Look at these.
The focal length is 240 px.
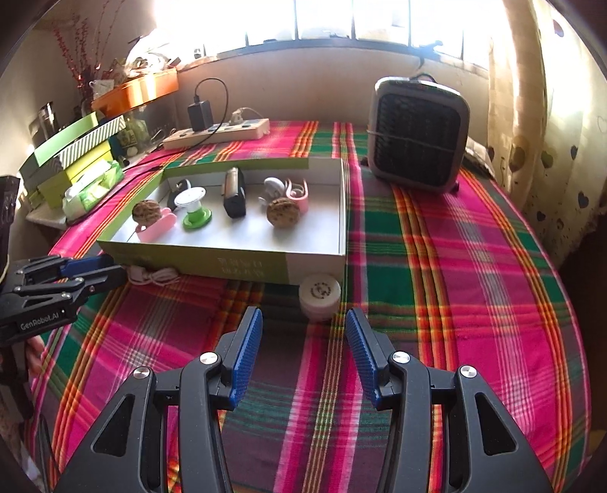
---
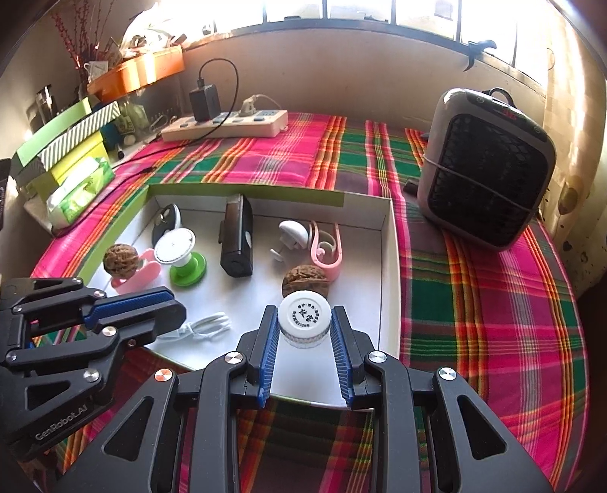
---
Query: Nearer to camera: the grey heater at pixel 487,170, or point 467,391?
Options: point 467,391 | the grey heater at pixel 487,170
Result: point 467,391
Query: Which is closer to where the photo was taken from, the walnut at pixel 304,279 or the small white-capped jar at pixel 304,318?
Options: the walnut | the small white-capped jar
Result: the small white-capped jar
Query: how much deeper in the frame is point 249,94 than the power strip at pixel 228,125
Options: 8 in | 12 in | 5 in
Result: 5 in
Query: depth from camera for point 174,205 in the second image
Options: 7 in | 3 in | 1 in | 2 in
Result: 7 in
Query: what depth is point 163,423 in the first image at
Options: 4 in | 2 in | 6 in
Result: 2 in
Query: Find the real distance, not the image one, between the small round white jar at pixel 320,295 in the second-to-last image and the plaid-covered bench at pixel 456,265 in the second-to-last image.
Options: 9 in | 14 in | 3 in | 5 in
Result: 5 in
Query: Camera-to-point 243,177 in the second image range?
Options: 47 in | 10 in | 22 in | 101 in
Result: 10 in
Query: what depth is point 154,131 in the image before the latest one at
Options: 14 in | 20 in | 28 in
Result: 20 in
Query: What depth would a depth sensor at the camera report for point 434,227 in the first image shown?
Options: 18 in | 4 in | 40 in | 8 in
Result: 8 in
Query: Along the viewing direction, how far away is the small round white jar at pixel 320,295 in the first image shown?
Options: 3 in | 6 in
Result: 6 in
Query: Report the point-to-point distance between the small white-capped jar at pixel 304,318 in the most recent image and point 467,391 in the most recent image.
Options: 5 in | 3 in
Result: 3 in
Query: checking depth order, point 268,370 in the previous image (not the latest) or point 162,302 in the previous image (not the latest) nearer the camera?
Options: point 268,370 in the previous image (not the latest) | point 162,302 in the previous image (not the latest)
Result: point 268,370 in the previous image (not the latest)
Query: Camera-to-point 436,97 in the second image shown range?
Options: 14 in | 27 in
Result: 14 in
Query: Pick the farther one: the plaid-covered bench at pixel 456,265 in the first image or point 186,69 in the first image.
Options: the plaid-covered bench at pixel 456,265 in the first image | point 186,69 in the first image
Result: point 186,69 in the first image
